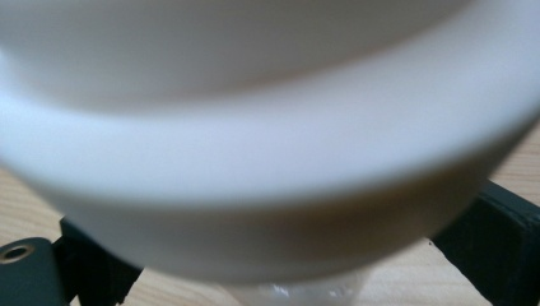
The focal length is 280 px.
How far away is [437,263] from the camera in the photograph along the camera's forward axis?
0.547 ft

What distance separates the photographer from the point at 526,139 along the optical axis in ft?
0.68

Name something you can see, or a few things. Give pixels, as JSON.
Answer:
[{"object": "clear cup", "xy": [293, 292]}, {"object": "lid", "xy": [268, 147]}]
